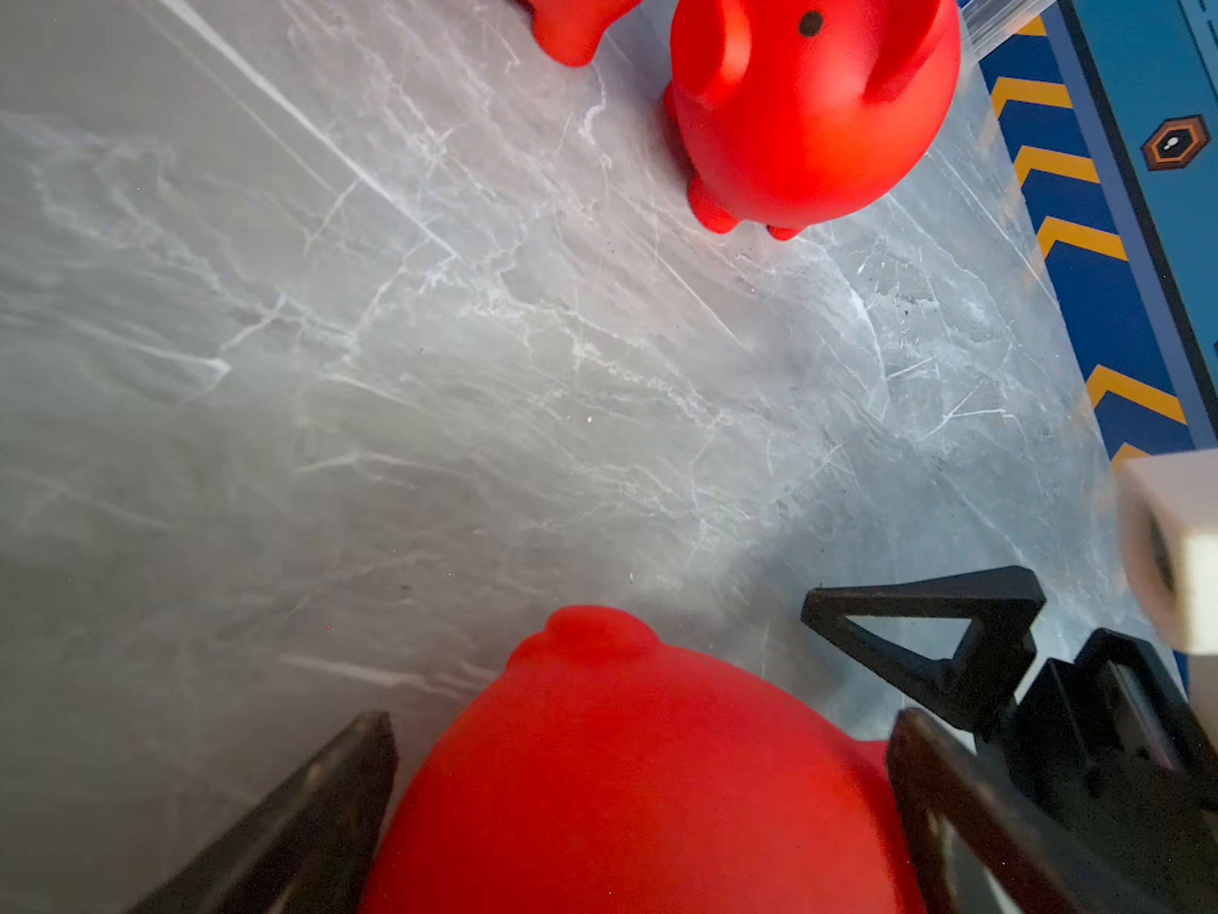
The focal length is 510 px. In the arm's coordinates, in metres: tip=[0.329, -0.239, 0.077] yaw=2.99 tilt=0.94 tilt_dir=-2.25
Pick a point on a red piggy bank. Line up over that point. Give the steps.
Red piggy bank: pixel (811, 90)
Going straight down, the gripper lands at: (646, 738)
Offset right in the picture ≈ 0.056 m
Offset up in the picture ≈ 0.175 m
Picture right, in the arm's axes = (cos(yaw), sin(yaw)) = (cos(2.99), sin(2.99)) = (-0.989, 0.151)
Picture up, in the arm's axes = (-sin(yaw), cos(yaw)) = (-0.151, -0.989)
Move = offset right × picture right + offset up × picture up = 0.056 × (-0.989, 0.151) + 0.175 × (-0.151, -0.989) = (-0.082, -0.165) m
Goal = tip + move = (0.329, -0.239) + (-0.082, -0.165) = (0.247, -0.404) m
Distance to move = √((-0.082)² + (-0.165)²) = 0.184 m
Lined up before the move (within 0.02 m)? 0.184 ≥ 0.02, so no
